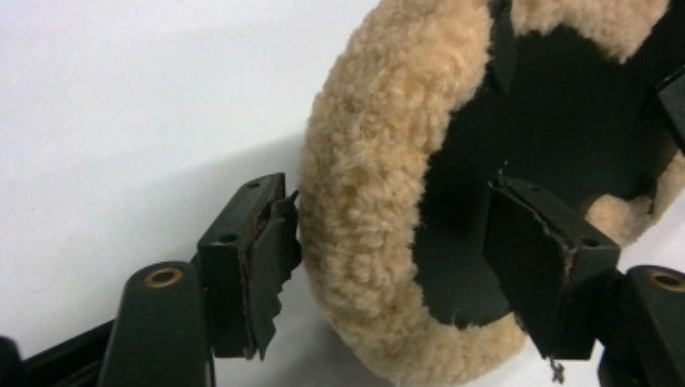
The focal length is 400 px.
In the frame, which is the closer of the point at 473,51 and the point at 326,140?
the point at 473,51

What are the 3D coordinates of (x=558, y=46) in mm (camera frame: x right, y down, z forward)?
(53, -36, 94)

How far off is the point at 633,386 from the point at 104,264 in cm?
14.8

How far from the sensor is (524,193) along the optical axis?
8.9 centimetres

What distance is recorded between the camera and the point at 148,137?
172mm

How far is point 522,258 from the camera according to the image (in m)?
0.09

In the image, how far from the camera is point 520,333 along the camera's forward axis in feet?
0.49

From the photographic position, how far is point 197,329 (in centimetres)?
5.8

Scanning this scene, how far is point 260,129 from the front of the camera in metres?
0.19

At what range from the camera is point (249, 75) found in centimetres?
21.2

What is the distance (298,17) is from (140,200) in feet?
0.54

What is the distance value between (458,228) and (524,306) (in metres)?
0.02

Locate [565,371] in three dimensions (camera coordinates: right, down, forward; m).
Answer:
(0.087, 0.070, 0.151)

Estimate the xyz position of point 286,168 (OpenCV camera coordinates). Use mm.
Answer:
(-25, -11, 179)

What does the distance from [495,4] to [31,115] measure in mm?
180

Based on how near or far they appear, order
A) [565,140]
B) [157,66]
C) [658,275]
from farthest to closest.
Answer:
[157,66], [565,140], [658,275]

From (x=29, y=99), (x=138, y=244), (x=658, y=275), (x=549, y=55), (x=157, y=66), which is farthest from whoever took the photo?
(x=157, y=66)

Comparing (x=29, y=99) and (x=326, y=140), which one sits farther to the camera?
(x=29, y=99)

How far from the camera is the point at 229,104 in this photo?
7.68 inches

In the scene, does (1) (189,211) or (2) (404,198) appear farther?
(1) (189,211)

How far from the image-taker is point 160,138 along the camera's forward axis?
173 mm

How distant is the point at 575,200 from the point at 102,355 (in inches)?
5.80
